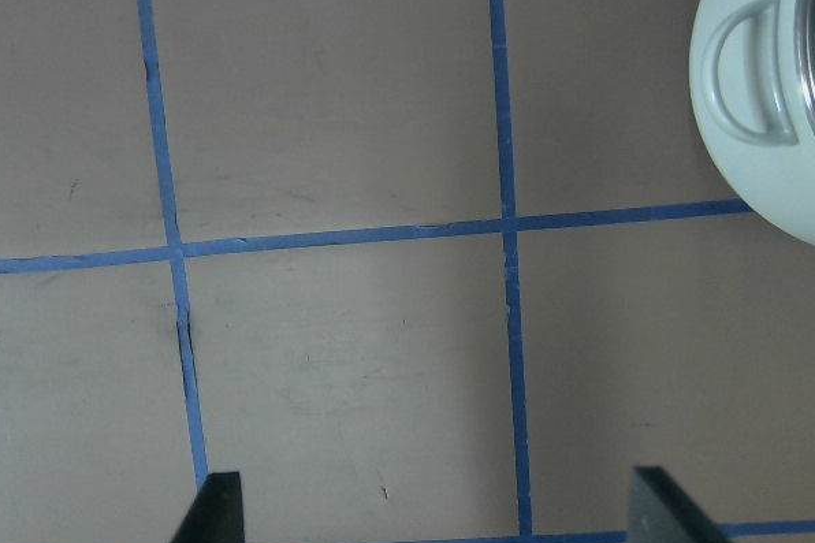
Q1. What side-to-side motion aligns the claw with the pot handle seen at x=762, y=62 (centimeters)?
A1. right by 17.2 cm

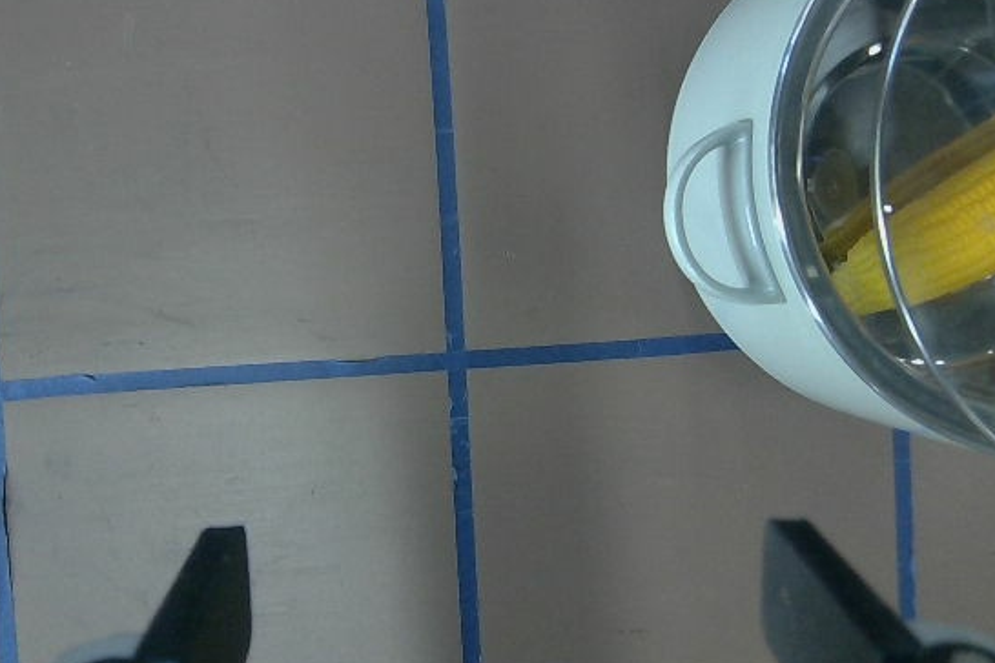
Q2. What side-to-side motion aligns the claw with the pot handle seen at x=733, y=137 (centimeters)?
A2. right by 10.5 cm

